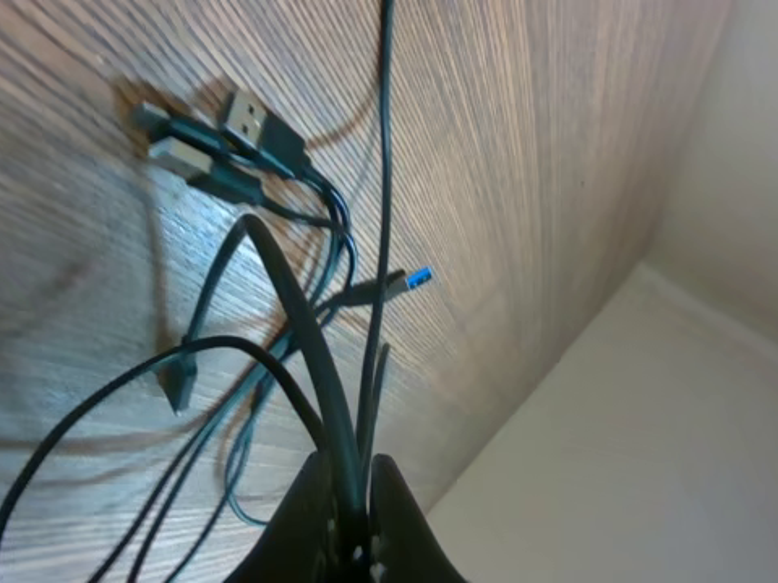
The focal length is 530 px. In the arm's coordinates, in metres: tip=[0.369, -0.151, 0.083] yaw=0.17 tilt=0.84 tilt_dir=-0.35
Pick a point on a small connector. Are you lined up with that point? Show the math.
Small connector: pixel (253, 128)
Spot straight below the gripper: (103, 224)
Offset right in the picture ≈ 0.049 m
Offset up in the picture ≈ 0.012 m
Picture right, in the arm's axes = (cos(yaw), sin(yaw)) = (cos(0.17), sin(0.17)) = (0.986, 0.169)
Picture up, in the arm's axes = (-sin(yaw), cos(yaw)) = (-0.169, 0.986)
Move = offset right * picture right + offset up * picture up = 0.049 * (0.986, 0.169) + 0.012 * (-0.169, 0.986) = (0.046, 0.020) m
Target = tip + move = (0.369, -0.151) + (0.046, 0.020) = (0.415, -0.131) m
Distance to move = sqrt(0.046^2 + 0.020^2) = 0.050 m
Lined up (within 0.02 m)? 0.050 >= 0.02, so no
